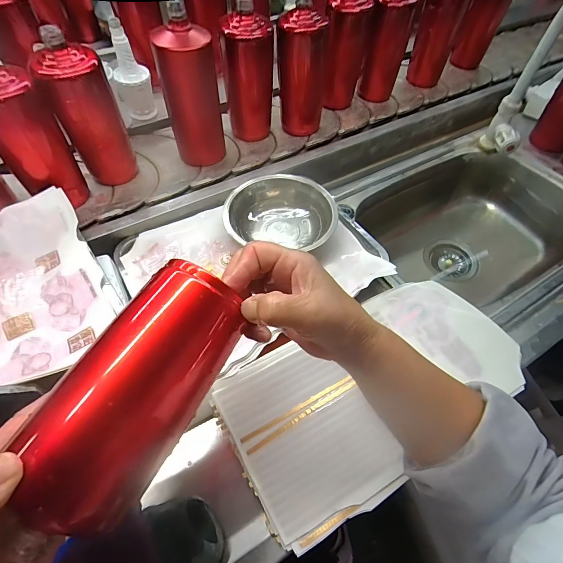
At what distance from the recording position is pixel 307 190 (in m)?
0.539

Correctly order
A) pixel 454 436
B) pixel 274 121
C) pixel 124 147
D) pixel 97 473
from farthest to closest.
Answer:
pixel 274 121 > pixel 124 147 > pixel 454 436 > pixel 97 473

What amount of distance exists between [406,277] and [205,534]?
0.613m

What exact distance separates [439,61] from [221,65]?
1.717ft

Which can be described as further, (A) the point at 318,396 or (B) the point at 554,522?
(A) the point at 318,396

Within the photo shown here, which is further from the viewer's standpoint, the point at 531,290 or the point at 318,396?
the point at 531,290

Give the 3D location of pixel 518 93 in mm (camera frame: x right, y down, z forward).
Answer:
(437, -339, 643)

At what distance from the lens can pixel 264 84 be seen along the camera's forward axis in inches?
24.80

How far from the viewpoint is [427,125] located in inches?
30.61

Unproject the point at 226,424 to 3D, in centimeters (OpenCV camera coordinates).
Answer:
(-6.0, 16.1, 37.1)

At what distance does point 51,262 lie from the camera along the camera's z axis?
459 millimetres

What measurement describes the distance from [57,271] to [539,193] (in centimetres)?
86.4

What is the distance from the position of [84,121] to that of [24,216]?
15.8cm

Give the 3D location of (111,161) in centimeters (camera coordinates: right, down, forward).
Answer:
(-26.5, -18.4, 58.2)

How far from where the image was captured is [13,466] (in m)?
0.175

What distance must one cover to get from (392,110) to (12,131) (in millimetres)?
663

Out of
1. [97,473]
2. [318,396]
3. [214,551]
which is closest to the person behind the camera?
[97,473]

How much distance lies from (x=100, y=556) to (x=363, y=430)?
261 mm

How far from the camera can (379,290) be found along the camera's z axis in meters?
0.510

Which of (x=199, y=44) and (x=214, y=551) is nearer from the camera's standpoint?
(x=214, y=551)

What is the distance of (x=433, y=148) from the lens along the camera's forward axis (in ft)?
2.570

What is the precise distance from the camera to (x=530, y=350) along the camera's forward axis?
0.428m

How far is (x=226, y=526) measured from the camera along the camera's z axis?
12.66 inches
